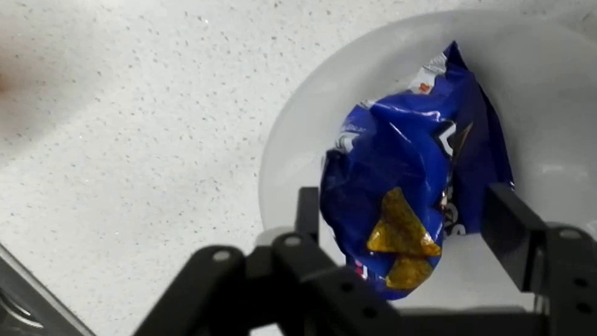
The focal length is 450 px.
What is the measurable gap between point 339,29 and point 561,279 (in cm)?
21.5

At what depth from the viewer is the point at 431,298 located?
32.5cm

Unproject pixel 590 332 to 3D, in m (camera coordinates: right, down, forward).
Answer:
(0.052, 0.029, 0.078)

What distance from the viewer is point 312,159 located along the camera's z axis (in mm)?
294

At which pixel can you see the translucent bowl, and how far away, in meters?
[586,148], 0.272 meters

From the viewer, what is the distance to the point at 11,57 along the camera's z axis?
0.33 meters

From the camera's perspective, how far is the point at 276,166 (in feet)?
1.00

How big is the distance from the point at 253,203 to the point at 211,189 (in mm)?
33

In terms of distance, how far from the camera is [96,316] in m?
0.43

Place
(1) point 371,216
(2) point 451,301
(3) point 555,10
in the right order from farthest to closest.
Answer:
(2) point 451,301 → (3) point 555,10 → (1) point 371,216

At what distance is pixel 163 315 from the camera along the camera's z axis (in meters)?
0.10

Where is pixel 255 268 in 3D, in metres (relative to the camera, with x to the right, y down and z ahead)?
(-0.011, 0.027, 0.120)

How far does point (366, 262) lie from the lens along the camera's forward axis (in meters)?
0.18

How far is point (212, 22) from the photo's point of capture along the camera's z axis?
0.29 meters

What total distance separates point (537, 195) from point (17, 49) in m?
0.37

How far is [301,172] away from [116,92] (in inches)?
5.70

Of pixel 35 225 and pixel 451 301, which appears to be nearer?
pixel 451 301
